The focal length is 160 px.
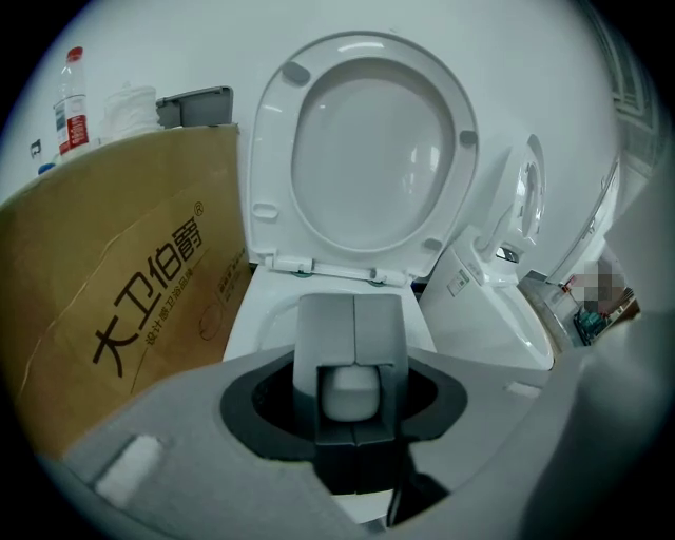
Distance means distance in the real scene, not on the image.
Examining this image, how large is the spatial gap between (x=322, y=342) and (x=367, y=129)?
25.6 centimetres

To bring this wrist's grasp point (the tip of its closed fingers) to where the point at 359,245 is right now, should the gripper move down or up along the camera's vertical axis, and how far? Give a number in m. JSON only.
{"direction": "up", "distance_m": 0.094}

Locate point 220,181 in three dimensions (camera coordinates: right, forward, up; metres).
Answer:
(-0.328, 0.348, 0.238)

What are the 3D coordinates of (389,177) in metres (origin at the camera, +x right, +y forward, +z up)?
(0.076, 0.219, 0.138)

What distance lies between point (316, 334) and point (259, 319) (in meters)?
0.199

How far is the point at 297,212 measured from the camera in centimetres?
22.3

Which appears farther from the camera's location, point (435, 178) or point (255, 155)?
point (435, 178)

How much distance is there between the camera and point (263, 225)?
0.232 metres

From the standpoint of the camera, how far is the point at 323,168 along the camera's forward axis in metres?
0.203

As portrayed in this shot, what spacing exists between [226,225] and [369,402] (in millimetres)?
553

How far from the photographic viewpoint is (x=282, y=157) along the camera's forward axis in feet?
0.586

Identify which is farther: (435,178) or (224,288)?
(224,288)

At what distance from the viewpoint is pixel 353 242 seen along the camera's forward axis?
275 millimetres

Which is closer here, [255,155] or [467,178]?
[255,155]

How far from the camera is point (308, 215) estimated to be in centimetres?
23.7

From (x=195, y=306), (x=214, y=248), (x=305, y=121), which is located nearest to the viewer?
(x=305, y=121)

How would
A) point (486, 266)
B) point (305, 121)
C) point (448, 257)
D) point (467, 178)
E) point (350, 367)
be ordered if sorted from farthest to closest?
point (448, 257) → point (486, 266) → point (467, 178) → point (305, 121) → point (350, 367)

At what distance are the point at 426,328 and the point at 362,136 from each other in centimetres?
35.6

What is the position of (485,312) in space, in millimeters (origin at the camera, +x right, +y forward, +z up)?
(484, 410, -149)

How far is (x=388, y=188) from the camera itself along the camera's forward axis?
22.8 cm

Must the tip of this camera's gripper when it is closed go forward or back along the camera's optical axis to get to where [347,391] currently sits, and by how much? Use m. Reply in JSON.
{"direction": "back", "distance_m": 0.037}

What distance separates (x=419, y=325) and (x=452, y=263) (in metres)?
0.434

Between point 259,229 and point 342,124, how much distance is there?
0.196 metres

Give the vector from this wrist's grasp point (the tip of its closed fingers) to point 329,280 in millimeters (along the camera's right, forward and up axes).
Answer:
(-29, 214, 29)

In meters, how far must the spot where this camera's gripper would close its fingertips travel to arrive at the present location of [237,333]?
0.191

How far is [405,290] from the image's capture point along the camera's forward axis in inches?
13.99

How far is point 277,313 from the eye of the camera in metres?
0.278
